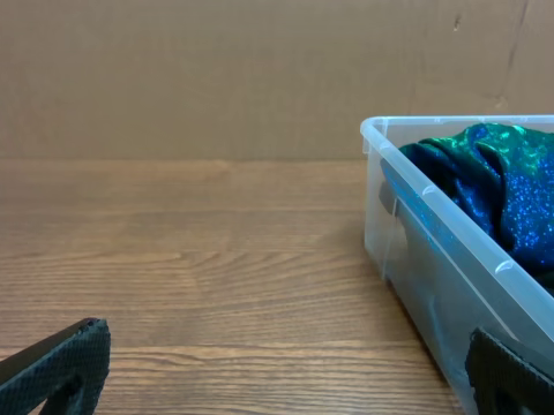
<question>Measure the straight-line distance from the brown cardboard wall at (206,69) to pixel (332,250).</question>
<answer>That's roughly 33.2 cm.</answer>
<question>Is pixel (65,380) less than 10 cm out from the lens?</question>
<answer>Yes</answer>
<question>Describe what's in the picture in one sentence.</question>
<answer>A clear plastic bin holding shiny blue and green fabric sits on the right of a wood-grain surface, with a plain brown backdrop behind and dark gripper fingers at the bottom corners.</answer>
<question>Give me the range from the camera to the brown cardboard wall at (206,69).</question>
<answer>Roughly 55.2 cm from the viewpoint.</answer>
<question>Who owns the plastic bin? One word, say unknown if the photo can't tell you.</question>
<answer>Unknown</answer>
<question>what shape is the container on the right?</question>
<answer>It looks like a rectangular box with an open top.</answer>
